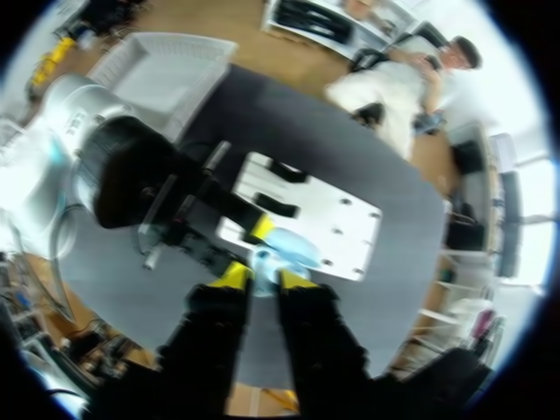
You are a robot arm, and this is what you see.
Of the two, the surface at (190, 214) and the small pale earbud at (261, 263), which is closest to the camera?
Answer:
the small pale earbud at (261, 263)
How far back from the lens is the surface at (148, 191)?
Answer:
about 3.6 in
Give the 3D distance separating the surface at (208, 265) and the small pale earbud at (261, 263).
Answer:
about 1.8 in
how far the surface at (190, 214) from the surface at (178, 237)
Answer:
about 6.7 in
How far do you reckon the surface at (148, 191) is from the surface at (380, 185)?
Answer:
about 16.9 in
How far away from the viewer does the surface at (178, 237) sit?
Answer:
about 5.3 in
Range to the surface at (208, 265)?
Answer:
about 5.4 in
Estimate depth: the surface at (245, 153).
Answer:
about 12.7 in
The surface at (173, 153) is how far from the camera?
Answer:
about 4.7 in
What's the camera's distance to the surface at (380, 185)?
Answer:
about 14.6 in
